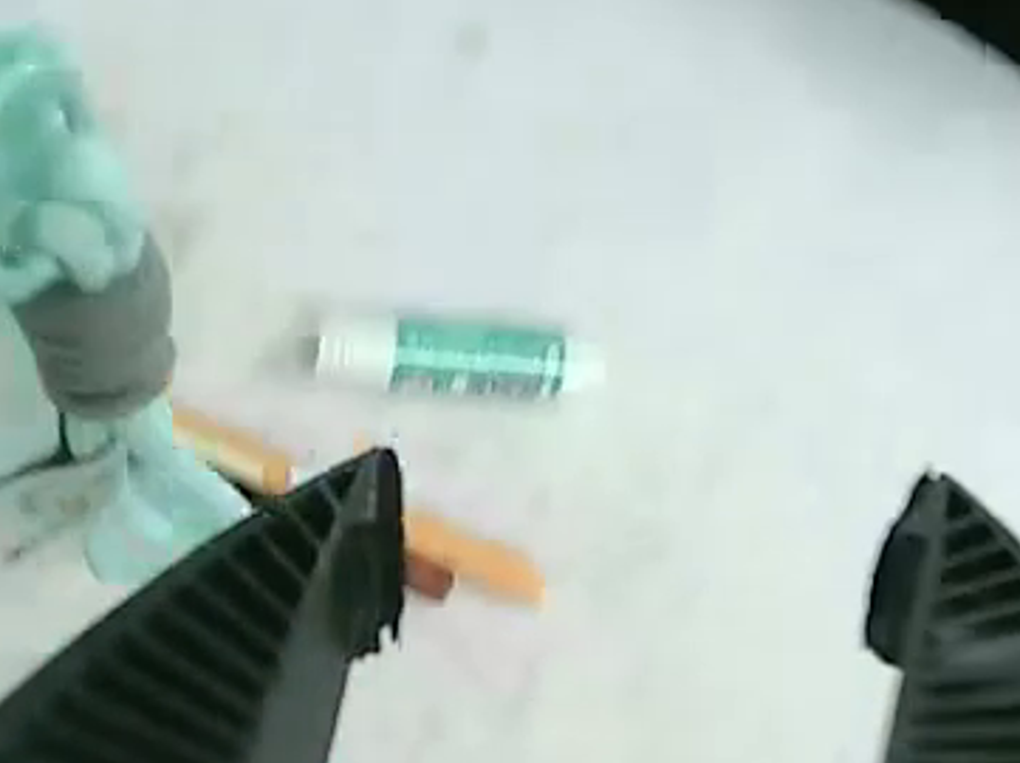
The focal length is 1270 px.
> open gripper how much for the green-and-white glue stick? Give it in inches.
0.8 inches.
